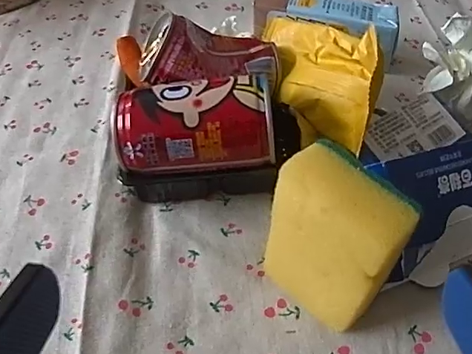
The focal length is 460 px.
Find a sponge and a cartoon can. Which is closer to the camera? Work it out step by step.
Sponge: pixel (341, 225), depth ≈ 17.8 cm
Cartoon can: pixel (196, 125), depth ≈ 23.4 cm
Comparison: 17.8 < 23.4
Closer to the camera: sponge
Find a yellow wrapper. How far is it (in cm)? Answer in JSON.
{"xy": [332, 74], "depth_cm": 26.2}
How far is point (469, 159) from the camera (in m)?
0.245
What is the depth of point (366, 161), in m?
0.259
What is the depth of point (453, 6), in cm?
46.5
